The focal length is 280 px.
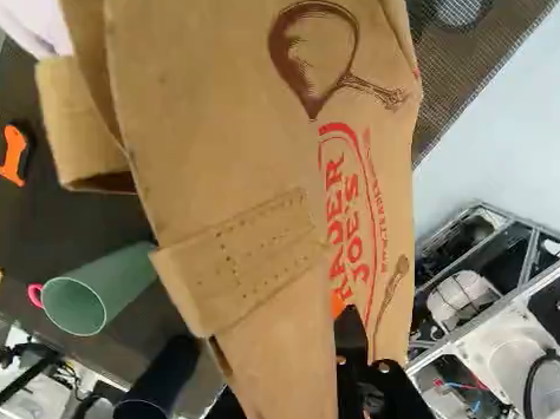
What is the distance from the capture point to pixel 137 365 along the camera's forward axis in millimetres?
621

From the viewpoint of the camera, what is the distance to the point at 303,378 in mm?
89

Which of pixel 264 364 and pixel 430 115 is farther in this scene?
pixel 430 115

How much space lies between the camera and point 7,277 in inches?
24.03

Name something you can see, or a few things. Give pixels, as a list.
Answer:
- bag (236, 130)

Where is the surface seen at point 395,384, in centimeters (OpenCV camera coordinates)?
(4.7, 7.2, 10.2)

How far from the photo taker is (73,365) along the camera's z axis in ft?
2.72

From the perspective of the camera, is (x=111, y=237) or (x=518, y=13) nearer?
(x=518, y=13)

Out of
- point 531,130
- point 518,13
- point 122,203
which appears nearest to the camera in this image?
point 518,13

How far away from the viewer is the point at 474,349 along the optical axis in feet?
1.85

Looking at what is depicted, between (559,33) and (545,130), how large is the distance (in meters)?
0.30

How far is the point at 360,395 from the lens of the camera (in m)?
0.10

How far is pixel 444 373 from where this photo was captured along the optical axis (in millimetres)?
692

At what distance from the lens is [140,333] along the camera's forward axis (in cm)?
59.9

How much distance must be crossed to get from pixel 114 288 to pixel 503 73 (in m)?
1.25

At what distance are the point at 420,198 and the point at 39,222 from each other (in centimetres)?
109.8

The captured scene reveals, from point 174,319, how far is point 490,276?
83.6cm

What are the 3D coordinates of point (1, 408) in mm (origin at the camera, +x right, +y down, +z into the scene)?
(-641, 458, 652)
